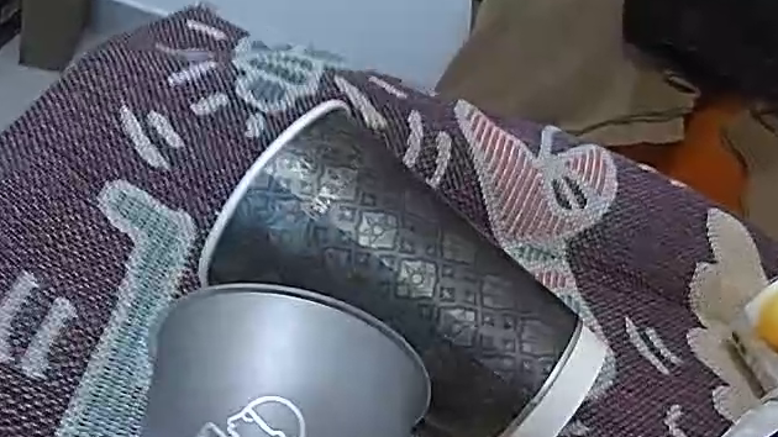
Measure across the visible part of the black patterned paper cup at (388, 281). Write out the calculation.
Actual span ≈ 13.6 cm
Edges: (246, 174), (571, 418)
Apparent span = sqrt((571 - 246)^2 + (418 - 174)^2) = 406 px
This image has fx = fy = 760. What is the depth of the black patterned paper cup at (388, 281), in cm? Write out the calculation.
Depth = focal length * actual span / apparent span = 760 * 13.6 / 406 = 25.5 cm
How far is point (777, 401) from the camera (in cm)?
29.1
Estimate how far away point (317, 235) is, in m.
0.246
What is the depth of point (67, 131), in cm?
29.5
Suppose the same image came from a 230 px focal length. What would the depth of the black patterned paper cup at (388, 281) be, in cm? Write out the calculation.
Depth = focal length * actual span / apparent span = 230 * 13.6 / 406 = 7.7 cm
